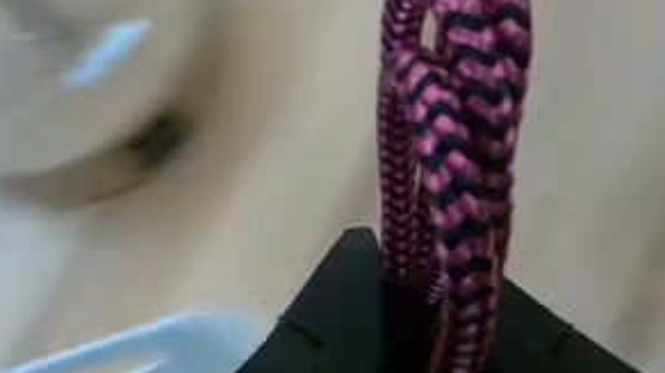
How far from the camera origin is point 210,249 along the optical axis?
0.963 ft

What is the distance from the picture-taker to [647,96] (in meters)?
0.283

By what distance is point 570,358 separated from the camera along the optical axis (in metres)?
0.069

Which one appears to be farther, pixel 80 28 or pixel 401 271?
pixel 80 28

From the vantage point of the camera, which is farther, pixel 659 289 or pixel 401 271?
pixel 659 289

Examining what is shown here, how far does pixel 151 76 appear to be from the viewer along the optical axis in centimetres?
28.9

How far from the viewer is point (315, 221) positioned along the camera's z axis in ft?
0.950

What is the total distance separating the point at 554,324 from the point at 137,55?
0.248 m

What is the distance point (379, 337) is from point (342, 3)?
0.885ft

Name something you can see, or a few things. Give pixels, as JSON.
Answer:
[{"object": "pink-and-black braided cable", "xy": [452, 112]}]

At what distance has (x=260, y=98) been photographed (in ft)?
1.033

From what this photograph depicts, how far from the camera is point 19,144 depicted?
28.7 cm

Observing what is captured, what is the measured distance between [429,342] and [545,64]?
240mm

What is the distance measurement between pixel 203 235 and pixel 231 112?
55 mm

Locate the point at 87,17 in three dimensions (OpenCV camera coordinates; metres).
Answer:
(-0.102, -0.071, 0.306)

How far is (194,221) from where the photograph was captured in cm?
29.9

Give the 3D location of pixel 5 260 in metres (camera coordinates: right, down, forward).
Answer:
(-0.135, 0.030, 0.308)
